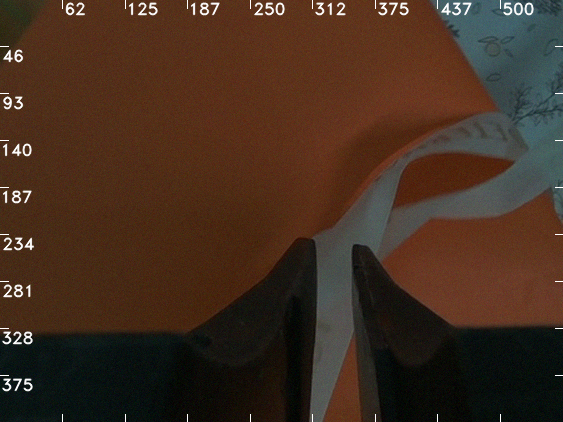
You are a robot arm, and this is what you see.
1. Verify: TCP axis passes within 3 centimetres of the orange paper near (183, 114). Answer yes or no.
No
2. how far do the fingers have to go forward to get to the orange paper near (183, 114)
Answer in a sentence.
The remaining forward travel before the fingers are even with the orange paper near (183, 114) is 5.6 centimetres.
